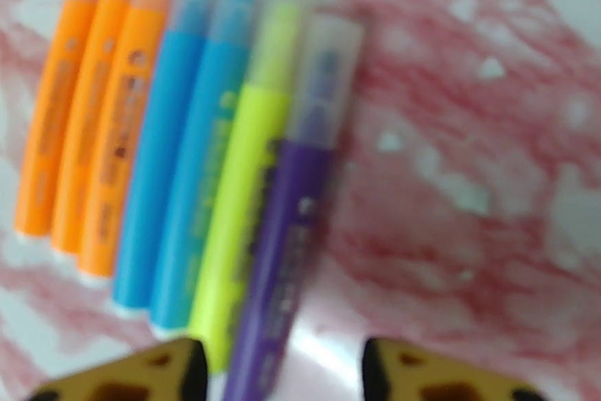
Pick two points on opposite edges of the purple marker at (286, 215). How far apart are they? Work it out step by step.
Physical span ≈ 1.4 cm
Edge pixels: (265, 210), (314, 223)
Apparent span = √((314 − 265)² + (223 − 210)²) = 51 px
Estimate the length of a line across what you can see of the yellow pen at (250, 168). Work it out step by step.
Physical span ≈ 1.4 cm
Edge pixels: (224, 162), (271, 174)
Apparent span = √((271 − 224)² + (174 − 162)²) = 49 px
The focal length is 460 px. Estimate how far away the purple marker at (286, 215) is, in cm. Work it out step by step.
Distance from the camera = focal length × physical span / apparent span = 460 × 1.4 / 51 = 12.6 cm
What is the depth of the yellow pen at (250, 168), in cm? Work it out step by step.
Distance from the camera = focal length × physical span / apparent span = 460 × 1.4 / 49 = 13.1 cm
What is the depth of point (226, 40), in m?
0.13
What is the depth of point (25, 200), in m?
0.15
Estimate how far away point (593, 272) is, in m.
0.11
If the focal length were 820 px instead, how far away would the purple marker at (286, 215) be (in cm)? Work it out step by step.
Distance from the camera = focal length × physical span / apparent span = 820 × 1.4 / 51 = 22.5 cm
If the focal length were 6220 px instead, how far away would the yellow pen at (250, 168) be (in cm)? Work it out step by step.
Distance from the camera = focal length × physical span / apparent span = 6220 × 1.4 / 49 = 177.7 cm
